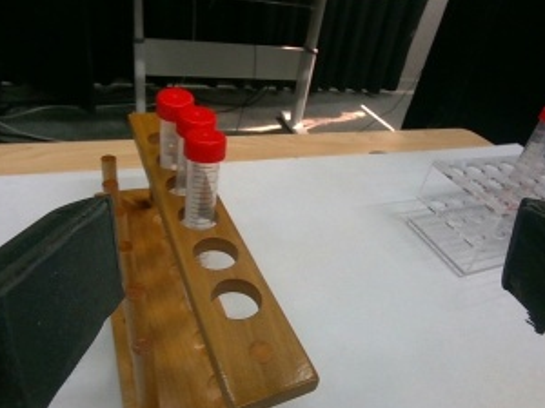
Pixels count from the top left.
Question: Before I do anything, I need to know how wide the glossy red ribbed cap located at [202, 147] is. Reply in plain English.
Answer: About 1.9 centimetres across.

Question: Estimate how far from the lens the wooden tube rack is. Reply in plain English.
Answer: Depth: 21.2 centimetres.

